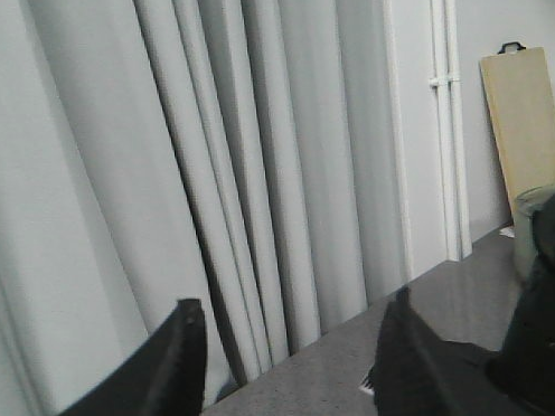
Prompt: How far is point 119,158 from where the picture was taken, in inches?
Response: Roughly 26.0 in from the viewpoint.

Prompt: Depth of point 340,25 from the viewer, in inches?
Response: 34.3 in, roughly.

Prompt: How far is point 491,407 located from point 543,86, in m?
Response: Close to 1.371 m.

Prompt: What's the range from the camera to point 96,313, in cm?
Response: Close to 61.0 cm.

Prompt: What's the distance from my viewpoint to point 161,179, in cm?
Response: That's 68.5 cm.

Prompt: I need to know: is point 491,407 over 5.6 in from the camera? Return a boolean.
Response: False

